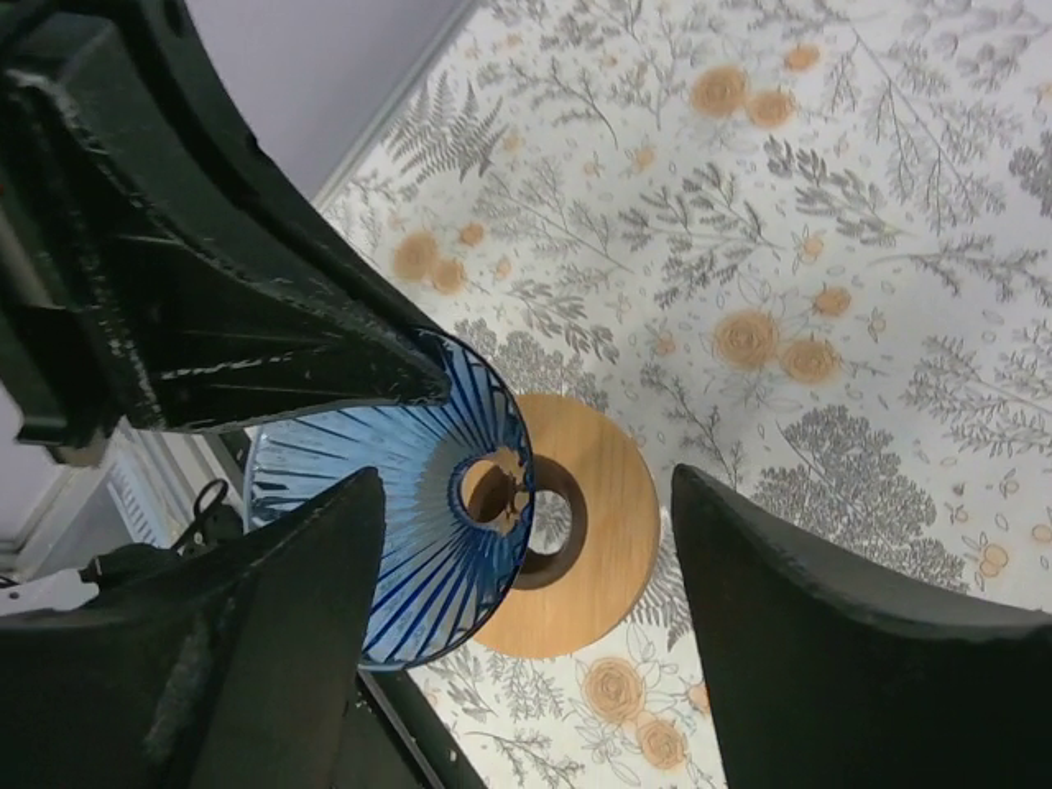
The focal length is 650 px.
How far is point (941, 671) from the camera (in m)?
0.05
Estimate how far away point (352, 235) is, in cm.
57.8
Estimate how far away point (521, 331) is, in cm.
48.3
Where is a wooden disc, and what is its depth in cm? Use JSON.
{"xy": [571, 595], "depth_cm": 28.0}
